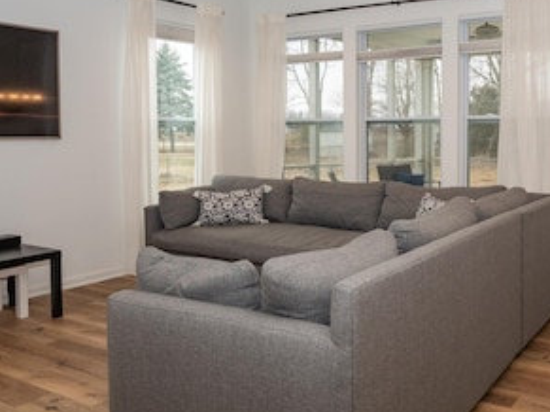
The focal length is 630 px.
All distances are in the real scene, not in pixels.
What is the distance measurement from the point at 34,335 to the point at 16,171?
137 cm

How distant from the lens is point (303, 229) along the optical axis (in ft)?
16.1

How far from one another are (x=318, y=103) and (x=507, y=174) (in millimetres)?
2218

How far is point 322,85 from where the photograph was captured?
658 cm

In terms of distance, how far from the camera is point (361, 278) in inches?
72.0

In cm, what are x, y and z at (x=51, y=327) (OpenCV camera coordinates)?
(-141, 78, 426)

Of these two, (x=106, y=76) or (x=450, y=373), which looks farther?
(x=106, y=76)

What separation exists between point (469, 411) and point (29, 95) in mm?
3865

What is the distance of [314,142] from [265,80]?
0.84 m

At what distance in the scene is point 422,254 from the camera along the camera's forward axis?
2.20m

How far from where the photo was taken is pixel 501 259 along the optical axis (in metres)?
2.90

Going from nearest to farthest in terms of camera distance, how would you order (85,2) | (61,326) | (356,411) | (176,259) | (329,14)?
(356,411) → (176,259) → (61,326) → (85,2) → (329,14)

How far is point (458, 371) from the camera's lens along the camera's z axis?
243 centimetres

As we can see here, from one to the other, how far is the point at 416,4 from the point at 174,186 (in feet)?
9.28

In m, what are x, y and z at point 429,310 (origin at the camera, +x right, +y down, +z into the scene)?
(0.55, 0.37, 2.17)

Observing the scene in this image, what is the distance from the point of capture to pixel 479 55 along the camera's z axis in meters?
5.55

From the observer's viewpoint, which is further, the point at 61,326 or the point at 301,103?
the point at 301,103

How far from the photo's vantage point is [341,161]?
6496 millimetres

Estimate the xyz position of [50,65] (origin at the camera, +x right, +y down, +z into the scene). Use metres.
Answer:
(-1.68, -1.07, 5.02)

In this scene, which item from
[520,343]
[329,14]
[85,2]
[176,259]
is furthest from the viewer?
[329,14]

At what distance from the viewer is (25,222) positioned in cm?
496

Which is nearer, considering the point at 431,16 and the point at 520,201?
the point at 520,201

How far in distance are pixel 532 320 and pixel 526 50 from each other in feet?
8.56
